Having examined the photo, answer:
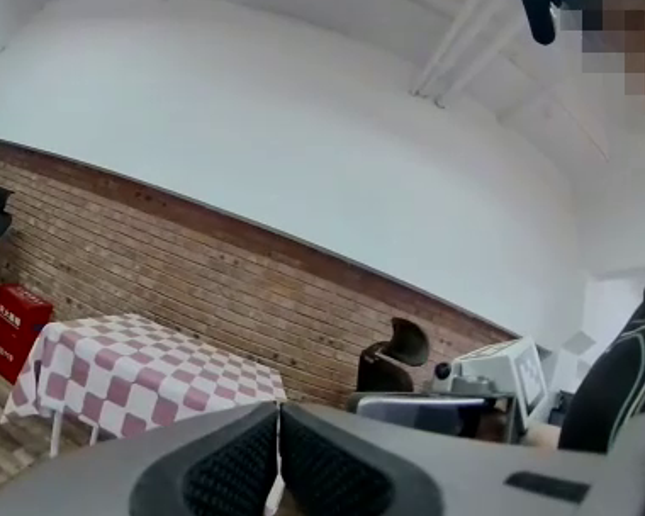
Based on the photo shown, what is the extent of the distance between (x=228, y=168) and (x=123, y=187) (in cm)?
70.5

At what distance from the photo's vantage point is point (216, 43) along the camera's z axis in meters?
1.427

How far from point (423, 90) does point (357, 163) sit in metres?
0.892

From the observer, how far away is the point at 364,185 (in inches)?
59.12

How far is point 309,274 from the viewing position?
4.862 feet

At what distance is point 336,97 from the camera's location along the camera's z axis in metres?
1.561

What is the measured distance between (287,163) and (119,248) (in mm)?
1109

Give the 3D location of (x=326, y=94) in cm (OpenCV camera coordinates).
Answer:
(5.6, -106.8, 154.7)

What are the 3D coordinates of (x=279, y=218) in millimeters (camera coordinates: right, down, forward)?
(-227, -215, 1349)

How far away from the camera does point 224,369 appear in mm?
895

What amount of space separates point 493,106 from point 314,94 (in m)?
1.560

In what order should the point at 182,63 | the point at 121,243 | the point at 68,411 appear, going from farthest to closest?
the point at 182,63 → the point at 121,243 → the point at 68,411

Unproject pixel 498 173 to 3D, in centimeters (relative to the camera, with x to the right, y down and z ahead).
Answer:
(137.1, -65.4, 182.4)

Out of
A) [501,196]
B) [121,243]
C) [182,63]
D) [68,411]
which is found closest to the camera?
[68,411]

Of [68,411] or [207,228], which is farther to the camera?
[207,228]

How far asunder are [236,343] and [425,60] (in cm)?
256.8

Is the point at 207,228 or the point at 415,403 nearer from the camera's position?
the point at 415,403

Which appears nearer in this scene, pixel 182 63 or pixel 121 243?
pixel 121 243

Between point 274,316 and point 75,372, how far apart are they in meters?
1.004

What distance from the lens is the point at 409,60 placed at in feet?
5.930

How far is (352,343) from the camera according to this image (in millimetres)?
1485

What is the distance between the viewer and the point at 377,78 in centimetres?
167.9

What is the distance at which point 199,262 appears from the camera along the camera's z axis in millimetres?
1333
